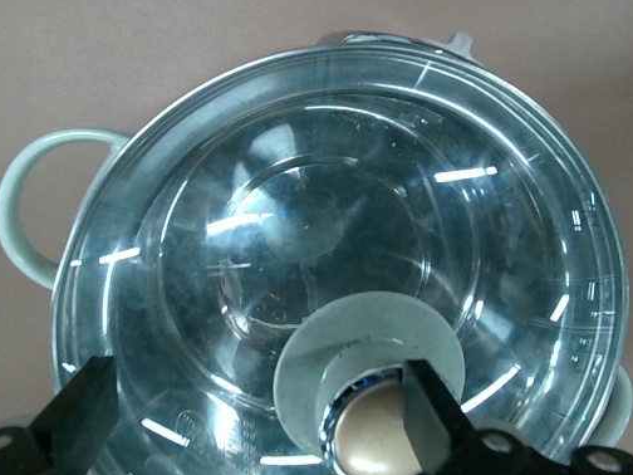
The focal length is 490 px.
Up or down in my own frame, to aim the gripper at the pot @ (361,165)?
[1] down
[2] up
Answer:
2
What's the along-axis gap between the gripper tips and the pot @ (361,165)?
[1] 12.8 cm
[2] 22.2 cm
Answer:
1
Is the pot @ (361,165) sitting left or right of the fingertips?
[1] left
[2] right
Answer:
2
